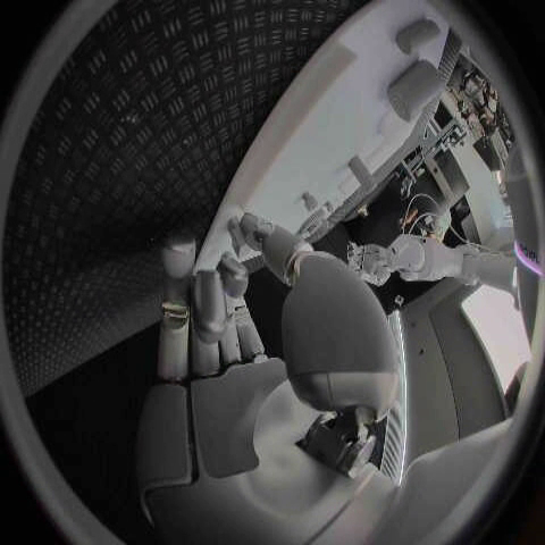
Can you tell me whether point <241, 117> or point <358, 140> is closer to the camera?
Point <241, 117>.
From this vantage point, how far off is point <209, 147>? I need it in centimeters.
About 7.0 centimeters.
Of point <312, 134> and point <368, 174>, which lies nearer to the camera?
Point <312, 134>.
Which is closer to where the photo was taken from, point <145, 147> or point <276, 108>?
Point <145, 147>.
Distance from point <145, 147> to point <358, 140>? I need it in centimeters.
About 17.0 centimeters.
